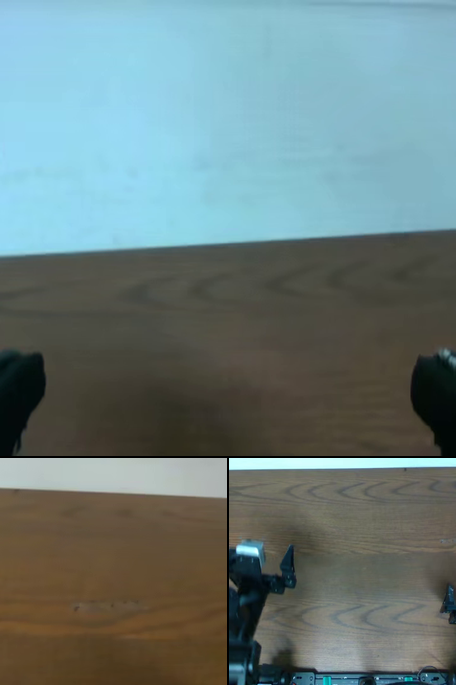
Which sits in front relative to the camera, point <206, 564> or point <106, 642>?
Point <106, 642>.
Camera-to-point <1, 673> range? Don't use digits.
Twenty-eight centimetres.
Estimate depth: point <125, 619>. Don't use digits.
Thirty-five centimetres.
